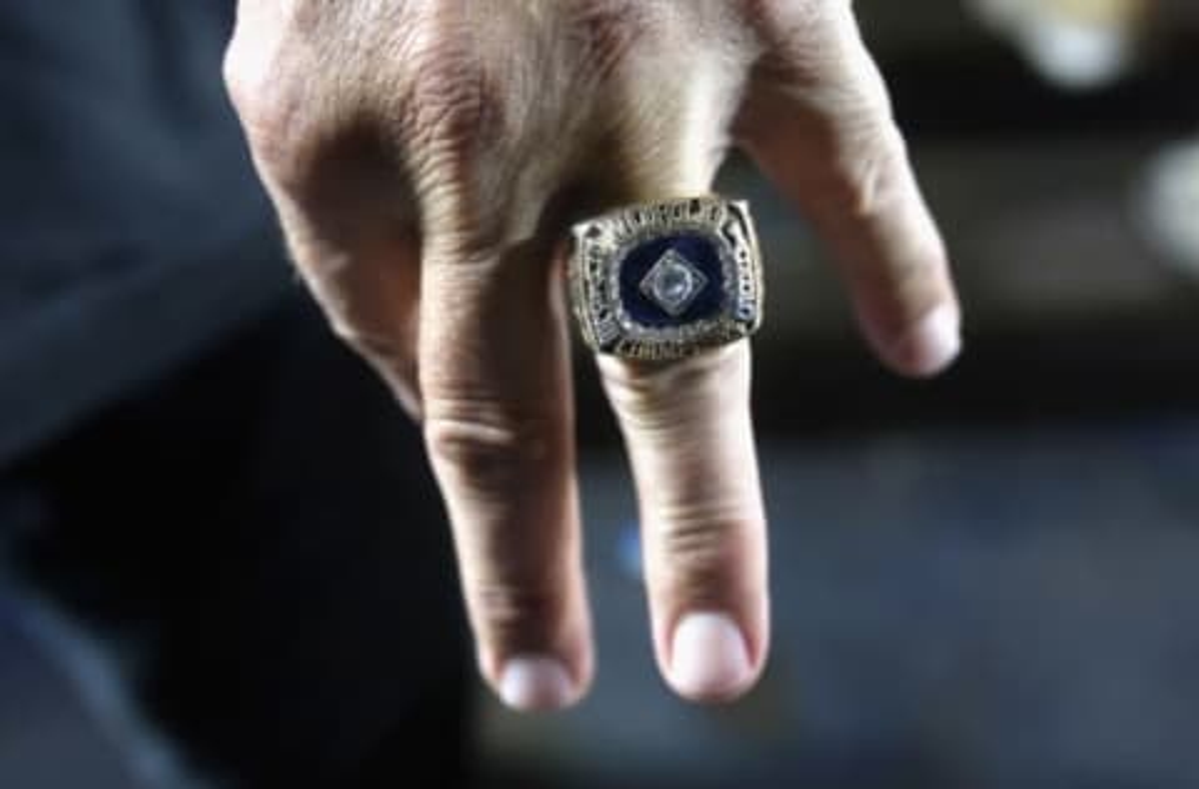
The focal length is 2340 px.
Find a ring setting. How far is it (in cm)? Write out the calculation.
Position in the image: (668, 278)
Endpoints: (573, 295), (760, 260)
Size in pixels = sqrt((760 - 573)**2 + (295 - 260)**2) = 190 px
Physical size ~ 2.6 cm
Distance = focal length * physical size / size in pixels = 2340 * 2.6 / 190 = 32.0 cm
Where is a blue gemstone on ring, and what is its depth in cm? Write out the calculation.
Position in the image: (673, 280)
Endpoints: (620, 293), (723, 270)
Size in pixels = sqrt((723 - 620)**2 + (293 - 270)**2) = 106 px
Physical size ~ 1.4 cm
Distance = focal length * physical size / size in pixels = 2340 * 1.4 / 106 = 30.9 cm
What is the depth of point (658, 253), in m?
0.318
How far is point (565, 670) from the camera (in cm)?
36.6
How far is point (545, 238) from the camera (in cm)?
32.1
